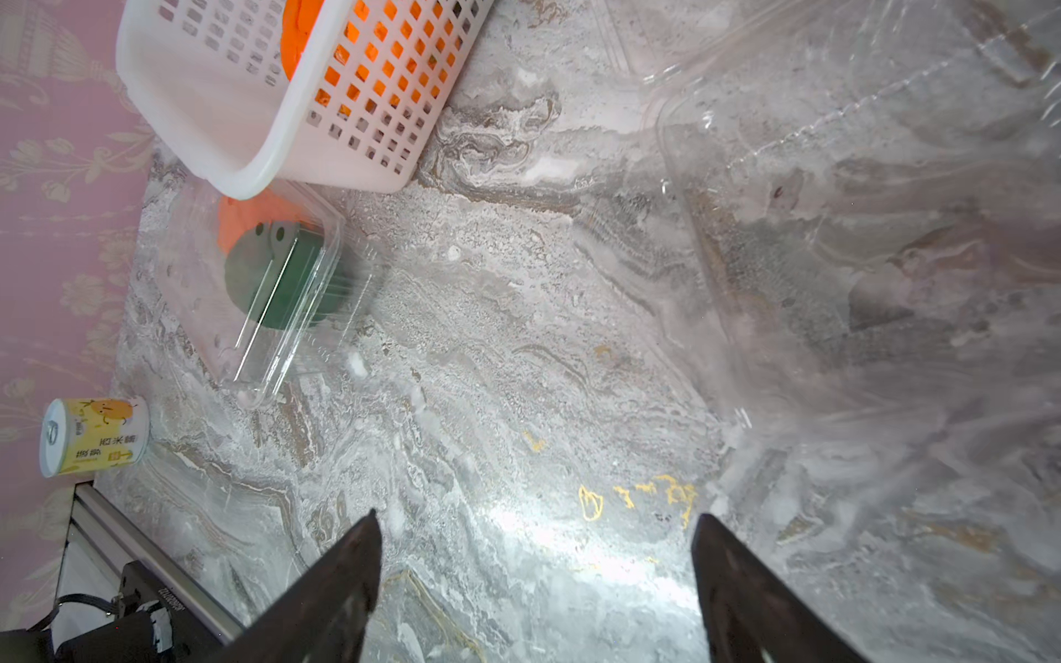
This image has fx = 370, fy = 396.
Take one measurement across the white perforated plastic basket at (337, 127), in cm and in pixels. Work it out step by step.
True span ≈ 20.7 cm
Opposite edges: (132, 99), (445, 99)
Span in the image = 445 − 132 = 313 px
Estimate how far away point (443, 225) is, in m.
0.260
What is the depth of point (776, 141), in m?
0.174
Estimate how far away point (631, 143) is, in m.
0.204
